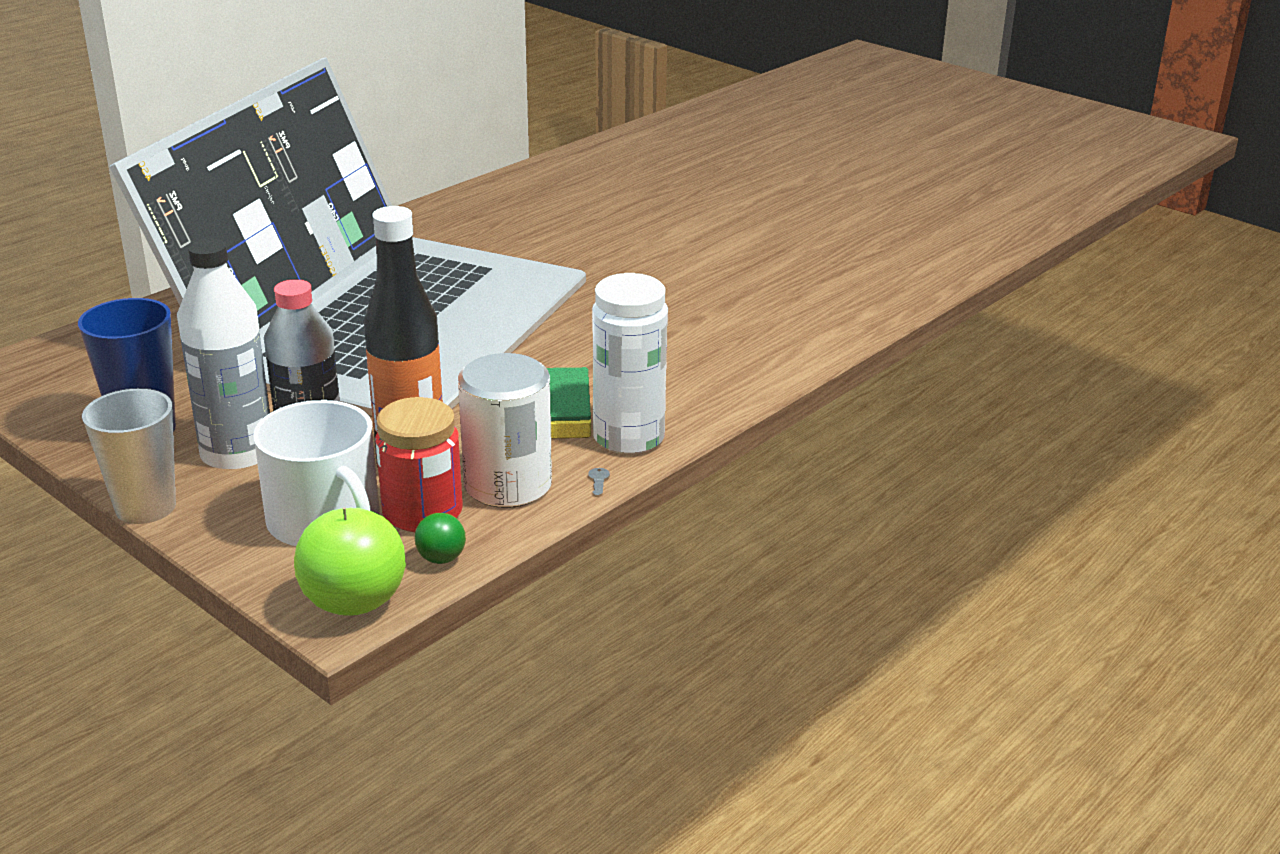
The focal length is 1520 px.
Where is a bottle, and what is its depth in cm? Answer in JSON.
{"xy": [222, 359], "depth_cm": 124.8}
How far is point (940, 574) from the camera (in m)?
2.550
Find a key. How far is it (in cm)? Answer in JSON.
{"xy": [598, 480], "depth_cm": 128.9}
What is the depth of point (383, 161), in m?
2.600
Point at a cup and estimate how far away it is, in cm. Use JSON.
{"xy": [130, 352], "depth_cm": 127.7}
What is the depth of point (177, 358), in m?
1.470
